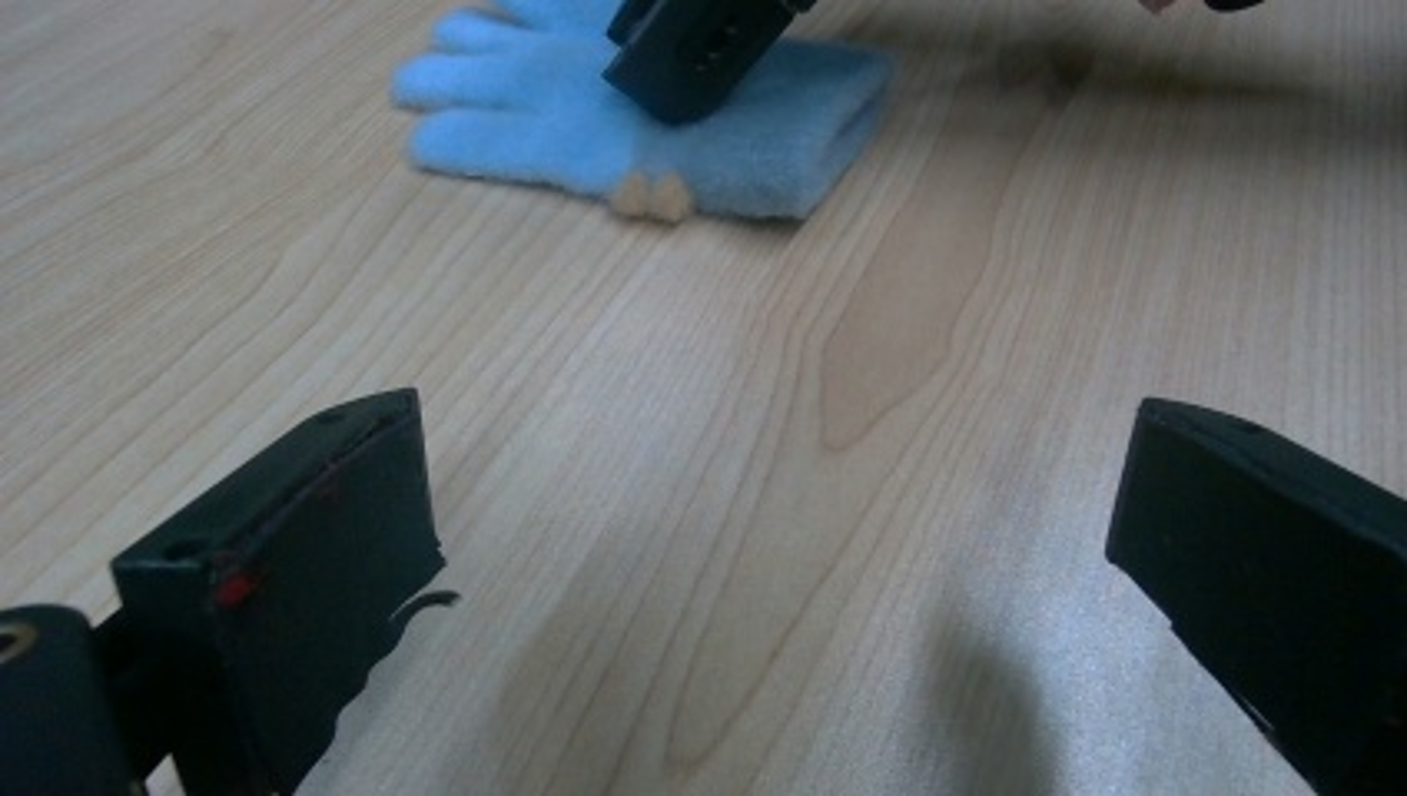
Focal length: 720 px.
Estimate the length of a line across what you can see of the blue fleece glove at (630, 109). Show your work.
Actual size ≈ 12.3 cm
Endpoints: (407, 65), (857, 154)
Apparent size = sqrt((857 - 407)^2 + (154 - 65)^2) = 459 px
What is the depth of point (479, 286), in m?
0.156
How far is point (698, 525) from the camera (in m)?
0.122
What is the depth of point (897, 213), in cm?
16.5
